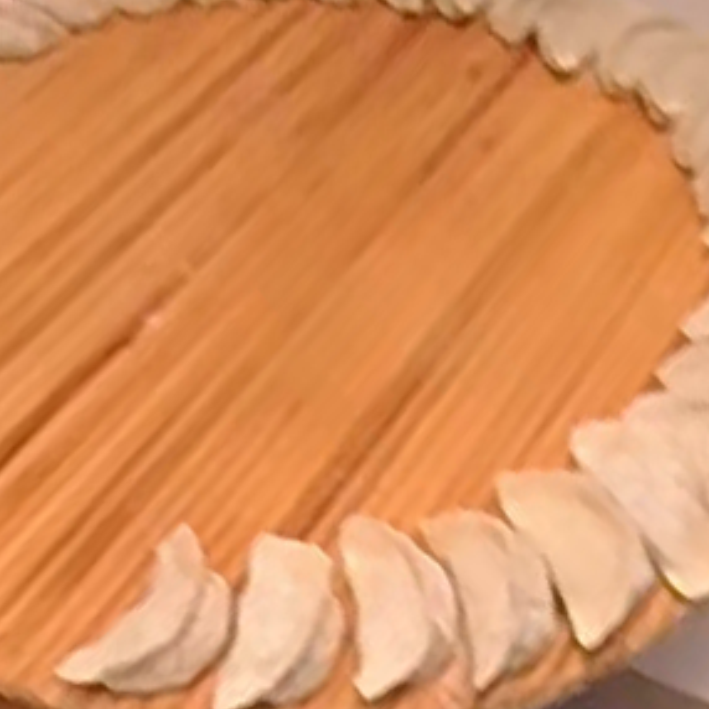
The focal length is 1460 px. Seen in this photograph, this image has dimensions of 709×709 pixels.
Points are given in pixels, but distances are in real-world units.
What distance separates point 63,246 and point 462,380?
0.590 feet

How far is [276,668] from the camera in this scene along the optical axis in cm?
43.5

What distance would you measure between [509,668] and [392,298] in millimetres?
180

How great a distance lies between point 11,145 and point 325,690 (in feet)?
1.059

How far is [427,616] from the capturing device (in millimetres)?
444

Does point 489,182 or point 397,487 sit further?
point 489,182

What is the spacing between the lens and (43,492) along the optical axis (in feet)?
1.699

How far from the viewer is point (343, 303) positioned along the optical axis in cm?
58.3

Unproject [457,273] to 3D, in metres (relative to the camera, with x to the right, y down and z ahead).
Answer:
(0.042, -0.032, 0.597)

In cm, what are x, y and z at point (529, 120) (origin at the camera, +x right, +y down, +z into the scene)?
(8.0, -10.6, 67.8)

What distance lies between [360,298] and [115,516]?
13.9 cm

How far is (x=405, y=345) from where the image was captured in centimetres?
56.2

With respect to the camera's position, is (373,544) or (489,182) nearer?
(373,544)

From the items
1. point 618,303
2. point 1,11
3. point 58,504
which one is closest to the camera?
point 58,504

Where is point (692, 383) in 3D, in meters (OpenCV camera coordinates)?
(0.121, 0.010, 0.525)

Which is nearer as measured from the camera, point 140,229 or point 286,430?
point 286,430

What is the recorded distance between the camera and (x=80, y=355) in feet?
1.862

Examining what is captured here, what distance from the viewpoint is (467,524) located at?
472 millimetres

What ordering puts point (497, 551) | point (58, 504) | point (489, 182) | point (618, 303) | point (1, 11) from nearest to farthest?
point (497, 551)
point (58, 504)
point (618, 303)
point (489, 182)
point (1, 11)

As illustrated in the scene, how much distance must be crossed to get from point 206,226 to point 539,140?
0.524 ft

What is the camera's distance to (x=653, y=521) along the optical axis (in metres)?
0.489

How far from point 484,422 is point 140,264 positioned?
164 millimetres

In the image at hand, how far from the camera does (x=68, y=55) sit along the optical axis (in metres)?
0.710
